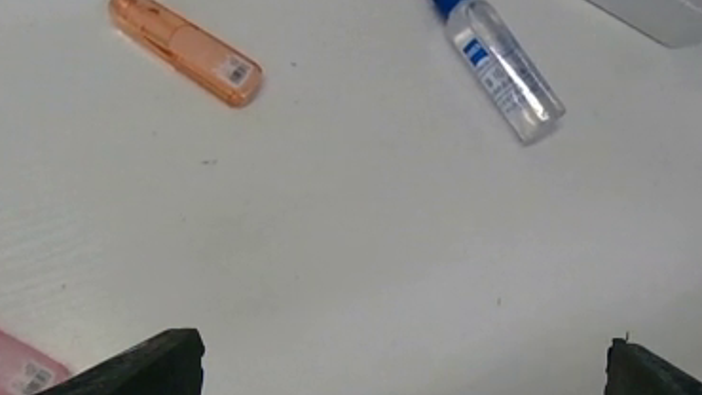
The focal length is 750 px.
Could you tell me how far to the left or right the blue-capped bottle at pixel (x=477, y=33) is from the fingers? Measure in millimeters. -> right by 32
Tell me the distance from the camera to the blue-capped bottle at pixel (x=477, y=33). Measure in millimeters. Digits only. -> 443
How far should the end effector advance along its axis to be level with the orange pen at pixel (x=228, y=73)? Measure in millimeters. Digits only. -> 246
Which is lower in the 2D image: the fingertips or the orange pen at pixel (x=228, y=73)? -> the fingertips
